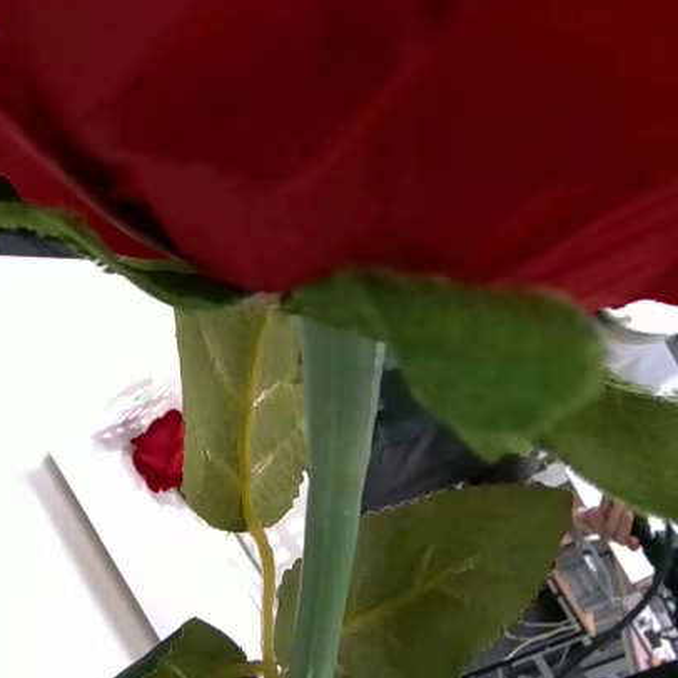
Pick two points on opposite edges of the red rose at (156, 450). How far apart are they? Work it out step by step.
True span ≈ 7.8 cm
Opposite edges: (156, 419), (156, 491)
Apparent span = 491 - 419 = 72 px
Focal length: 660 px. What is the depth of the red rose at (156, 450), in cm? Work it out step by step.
Depth = focal length * true span / apparent span = 660 * 7.8 / 72 = 71.5 cm
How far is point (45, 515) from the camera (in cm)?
58.7
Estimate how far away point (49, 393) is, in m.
0.677
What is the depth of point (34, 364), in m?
0.682
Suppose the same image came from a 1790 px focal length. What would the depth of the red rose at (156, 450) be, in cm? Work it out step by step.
Depth = focal length * true span / apparent span = 1790 * 7.8 / 72 = 193.9 cm
